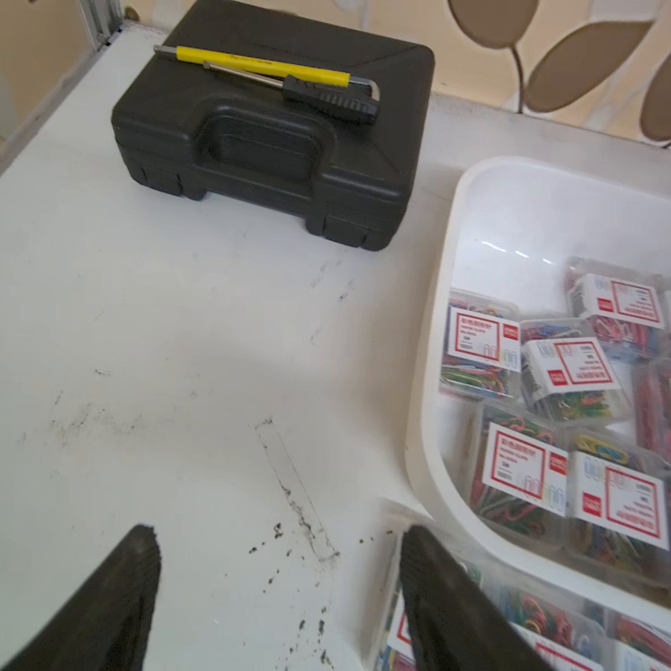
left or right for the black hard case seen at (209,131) left
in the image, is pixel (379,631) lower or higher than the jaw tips lower
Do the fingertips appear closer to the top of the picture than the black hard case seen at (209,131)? no
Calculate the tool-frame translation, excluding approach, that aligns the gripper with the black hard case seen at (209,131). 0.054 m to the left; 0.089 m up
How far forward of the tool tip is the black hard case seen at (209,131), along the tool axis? 0.262 m
